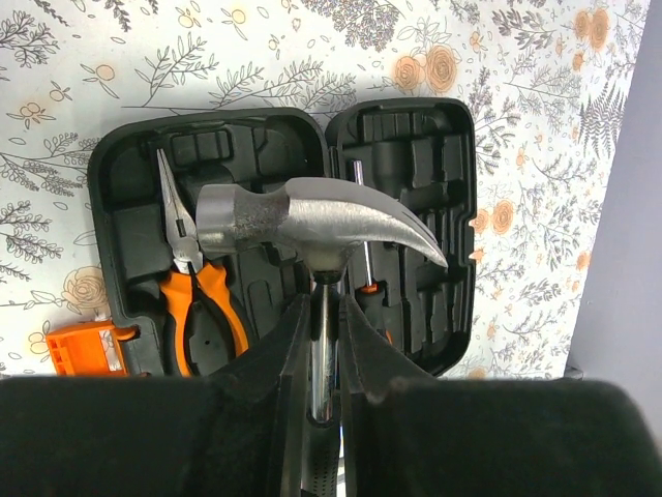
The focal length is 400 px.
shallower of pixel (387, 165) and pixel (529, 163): pixel (387, 165)
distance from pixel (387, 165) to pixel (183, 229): 16.9 cm
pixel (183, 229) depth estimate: 23.7 cm
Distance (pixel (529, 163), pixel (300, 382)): 45.0 cm
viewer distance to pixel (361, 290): 32.1 cm
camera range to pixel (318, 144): 26.3 cm
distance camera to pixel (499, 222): 44.9 cm
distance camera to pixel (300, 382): 9.6 cm
